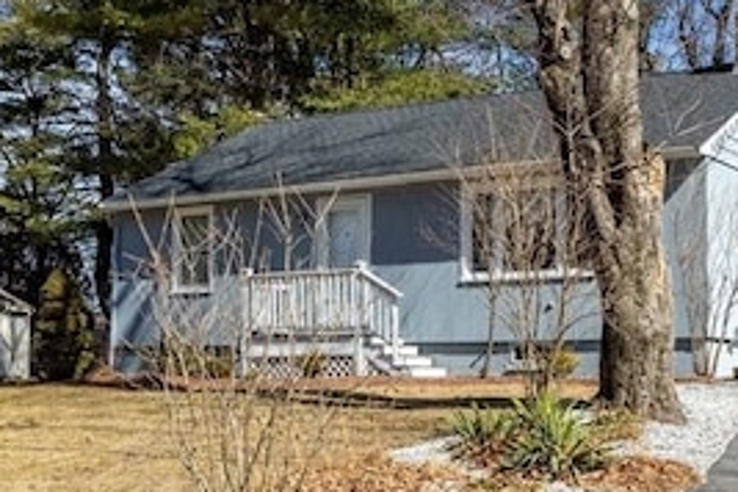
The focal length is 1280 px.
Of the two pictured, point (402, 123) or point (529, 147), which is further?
point (402, 123)

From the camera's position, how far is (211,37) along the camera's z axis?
32008 millimetres

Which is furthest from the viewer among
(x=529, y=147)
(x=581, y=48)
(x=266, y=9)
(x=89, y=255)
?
(x=89, y=255)

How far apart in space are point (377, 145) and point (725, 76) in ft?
19.0

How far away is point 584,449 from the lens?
894cm

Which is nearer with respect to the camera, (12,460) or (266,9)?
(12,460)

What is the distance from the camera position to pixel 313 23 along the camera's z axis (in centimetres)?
2916

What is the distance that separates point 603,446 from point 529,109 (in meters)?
7.44

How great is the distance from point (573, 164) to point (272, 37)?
827 inches

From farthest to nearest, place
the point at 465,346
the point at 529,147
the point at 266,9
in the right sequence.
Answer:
the point at 266,9 → the point at 465,346 → the point at 529,147

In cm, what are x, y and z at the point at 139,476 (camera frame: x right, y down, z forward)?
(-178, 182, 1047)

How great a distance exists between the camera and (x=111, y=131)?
1284 inches

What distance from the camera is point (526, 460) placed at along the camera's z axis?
900cm

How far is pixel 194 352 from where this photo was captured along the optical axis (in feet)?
24.5

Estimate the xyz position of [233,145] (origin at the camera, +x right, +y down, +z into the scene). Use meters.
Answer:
(-2.48, -1.89, 24.78)

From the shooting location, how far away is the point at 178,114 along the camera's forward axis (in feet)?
104

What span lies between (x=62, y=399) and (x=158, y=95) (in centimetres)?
1493

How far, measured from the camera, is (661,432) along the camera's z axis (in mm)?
10371

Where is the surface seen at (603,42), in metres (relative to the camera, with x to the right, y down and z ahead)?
(2.02, -1.75, 10.91)

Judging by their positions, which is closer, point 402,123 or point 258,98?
point 402,123

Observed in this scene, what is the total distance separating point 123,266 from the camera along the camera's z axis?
81.0ft

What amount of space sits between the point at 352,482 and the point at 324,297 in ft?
32.7

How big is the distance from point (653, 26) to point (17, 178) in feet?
52.2
